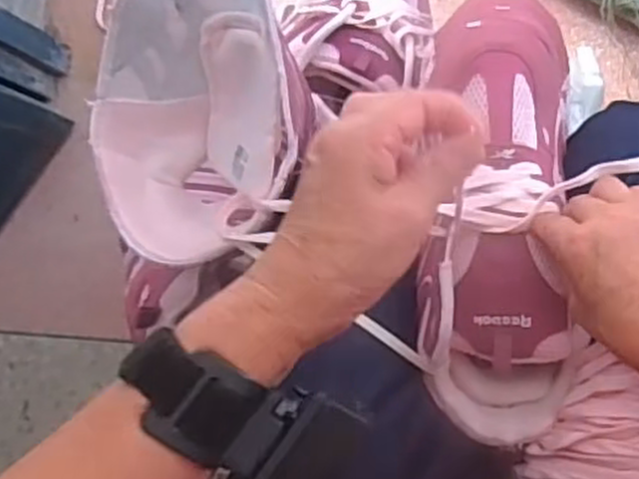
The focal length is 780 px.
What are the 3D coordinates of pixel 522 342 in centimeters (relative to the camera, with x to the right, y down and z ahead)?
(12.0, 6.1, 44.5)

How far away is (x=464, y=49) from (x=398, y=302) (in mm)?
163

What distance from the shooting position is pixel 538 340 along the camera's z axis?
0.443m

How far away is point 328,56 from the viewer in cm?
62.4

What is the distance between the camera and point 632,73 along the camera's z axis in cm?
87.6

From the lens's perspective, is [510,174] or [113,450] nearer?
[113,450]

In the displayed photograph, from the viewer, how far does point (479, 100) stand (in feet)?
1.521

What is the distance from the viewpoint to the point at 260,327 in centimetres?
30.8

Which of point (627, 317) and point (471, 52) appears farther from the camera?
point (471, 52)

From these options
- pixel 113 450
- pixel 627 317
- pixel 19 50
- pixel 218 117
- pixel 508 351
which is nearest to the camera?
pixel 113 450

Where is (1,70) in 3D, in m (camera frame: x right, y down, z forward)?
(-0.339, -0.190, 0.963)

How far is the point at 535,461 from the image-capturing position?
457 millimetres

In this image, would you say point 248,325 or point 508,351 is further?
point 508,351

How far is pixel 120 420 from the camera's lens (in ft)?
0.983

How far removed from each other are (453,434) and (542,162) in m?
0.177

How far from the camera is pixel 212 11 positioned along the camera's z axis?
1.778 ft

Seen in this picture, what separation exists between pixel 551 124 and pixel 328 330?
24.5 cm

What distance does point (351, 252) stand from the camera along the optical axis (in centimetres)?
30.8

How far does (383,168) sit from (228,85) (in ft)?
0.915

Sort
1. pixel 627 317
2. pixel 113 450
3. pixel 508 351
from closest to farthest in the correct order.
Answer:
1. pixel 113 450
2. pixel 627 317
3. pixel 508 351

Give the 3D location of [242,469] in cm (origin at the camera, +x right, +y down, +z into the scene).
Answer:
(-2.7, 9.0, 32.2)

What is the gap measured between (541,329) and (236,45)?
27.7cm

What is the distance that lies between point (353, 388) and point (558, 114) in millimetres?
220
